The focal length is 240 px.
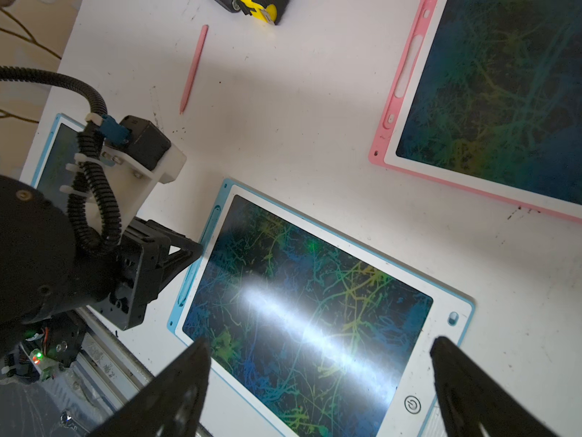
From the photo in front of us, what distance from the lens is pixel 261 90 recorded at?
0.972ft

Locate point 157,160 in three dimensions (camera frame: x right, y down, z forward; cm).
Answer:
(-11.6, -4.8, 22.7)

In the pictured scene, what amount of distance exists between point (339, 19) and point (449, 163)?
190 millimetres

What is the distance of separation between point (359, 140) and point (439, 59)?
98 millimetres

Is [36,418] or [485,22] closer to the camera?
[485,22]

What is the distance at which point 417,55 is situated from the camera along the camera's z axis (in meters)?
0.222

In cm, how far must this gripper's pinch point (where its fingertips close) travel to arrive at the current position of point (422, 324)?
14.9

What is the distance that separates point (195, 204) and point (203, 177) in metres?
0.032

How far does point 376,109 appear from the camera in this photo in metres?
0.235

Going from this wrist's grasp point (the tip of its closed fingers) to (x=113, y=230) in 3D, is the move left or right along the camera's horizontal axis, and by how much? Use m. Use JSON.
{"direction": "left", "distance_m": 0.135}

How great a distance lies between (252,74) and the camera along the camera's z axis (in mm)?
305

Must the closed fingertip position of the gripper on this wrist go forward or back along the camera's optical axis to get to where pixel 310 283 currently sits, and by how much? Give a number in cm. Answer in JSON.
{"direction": "forward", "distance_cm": 15.0}

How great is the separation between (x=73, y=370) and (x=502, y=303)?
0.550m

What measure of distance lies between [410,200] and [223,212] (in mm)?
207

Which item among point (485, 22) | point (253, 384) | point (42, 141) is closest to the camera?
point (485, 22)

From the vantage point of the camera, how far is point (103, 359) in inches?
14.61

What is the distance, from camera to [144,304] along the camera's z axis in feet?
0.710

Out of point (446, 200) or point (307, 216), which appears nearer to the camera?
point (446, 200)

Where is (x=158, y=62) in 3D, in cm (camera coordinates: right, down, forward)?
(-19.5, -21.6, 38.2)

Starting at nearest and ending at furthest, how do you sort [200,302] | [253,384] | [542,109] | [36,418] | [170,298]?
[542,109] < [253,384] < [200,302] < [170,298] < [36,418]

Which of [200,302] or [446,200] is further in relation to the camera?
[200,302]

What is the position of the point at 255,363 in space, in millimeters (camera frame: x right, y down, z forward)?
(-35, 141, 261)

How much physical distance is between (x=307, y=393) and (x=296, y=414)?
23mm

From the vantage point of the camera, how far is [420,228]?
208mm

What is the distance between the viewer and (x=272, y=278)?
0.263 metres

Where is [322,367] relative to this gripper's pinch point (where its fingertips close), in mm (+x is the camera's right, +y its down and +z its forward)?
(20, 82, 136)

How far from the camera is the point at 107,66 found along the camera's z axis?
43.4cm
